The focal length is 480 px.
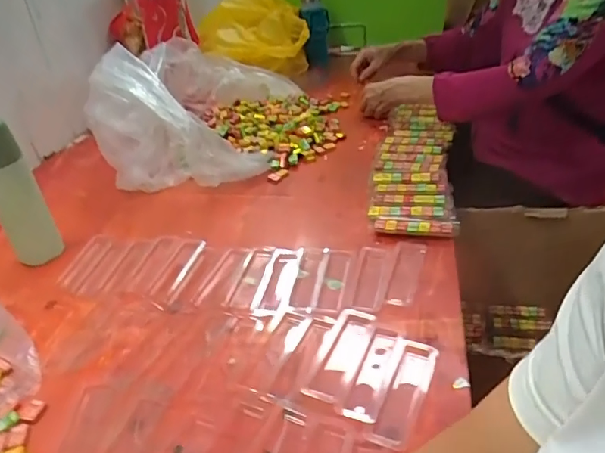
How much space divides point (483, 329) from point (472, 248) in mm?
193

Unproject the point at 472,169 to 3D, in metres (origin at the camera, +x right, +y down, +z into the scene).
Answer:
(0.410, -0.136, 1.156)

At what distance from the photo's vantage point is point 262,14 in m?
1.505

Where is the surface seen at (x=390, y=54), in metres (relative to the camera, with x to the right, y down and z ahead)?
(0.222, -0.437, 1.219)

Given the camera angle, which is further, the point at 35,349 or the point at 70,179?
the point at 70,179

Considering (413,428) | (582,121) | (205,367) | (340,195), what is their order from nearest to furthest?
(413,428) → (205,367) → (340,195) → (582,121)

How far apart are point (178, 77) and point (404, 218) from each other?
75.4 cm

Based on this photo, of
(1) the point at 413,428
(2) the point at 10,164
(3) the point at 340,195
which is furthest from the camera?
(3) the point at 340,195

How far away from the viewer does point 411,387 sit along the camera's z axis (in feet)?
1.735

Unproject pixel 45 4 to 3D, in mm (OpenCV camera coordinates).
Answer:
(-578, -500, 1095)

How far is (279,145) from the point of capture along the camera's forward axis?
1015 mm

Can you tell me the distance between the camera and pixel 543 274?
997 millimetres

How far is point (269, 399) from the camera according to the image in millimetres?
531

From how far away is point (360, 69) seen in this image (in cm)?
118.3

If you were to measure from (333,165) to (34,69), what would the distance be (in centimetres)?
74.0

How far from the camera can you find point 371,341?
0.594m

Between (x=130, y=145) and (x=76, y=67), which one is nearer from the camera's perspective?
(x=130, y=145)

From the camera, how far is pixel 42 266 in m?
0.789

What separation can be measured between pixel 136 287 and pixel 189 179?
23.5 centimetres

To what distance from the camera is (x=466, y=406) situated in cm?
50.8

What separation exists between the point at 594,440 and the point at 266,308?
461 mm

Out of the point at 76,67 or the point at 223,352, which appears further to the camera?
the point at 76,67

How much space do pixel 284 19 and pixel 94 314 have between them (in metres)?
1.029
